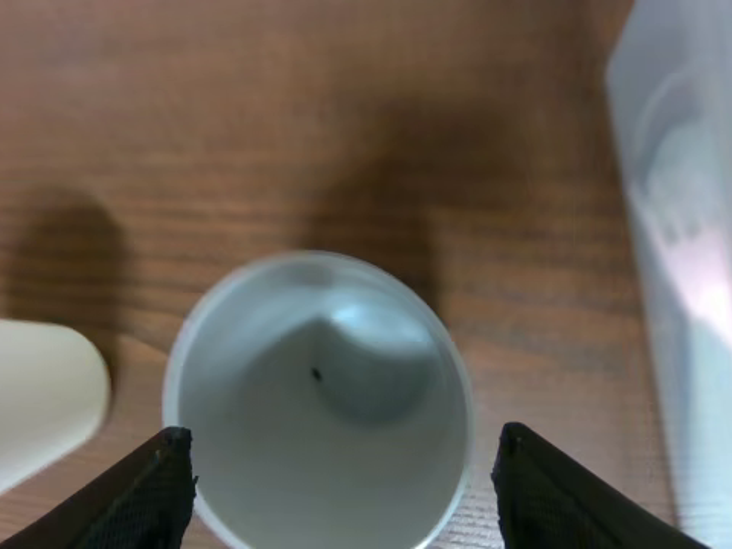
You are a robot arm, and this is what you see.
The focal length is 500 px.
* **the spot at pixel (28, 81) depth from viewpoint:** 9.2 in
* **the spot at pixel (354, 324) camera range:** 7.6 in
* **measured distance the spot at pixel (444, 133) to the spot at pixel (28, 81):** 8.1 in
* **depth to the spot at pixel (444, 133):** 7.8 in
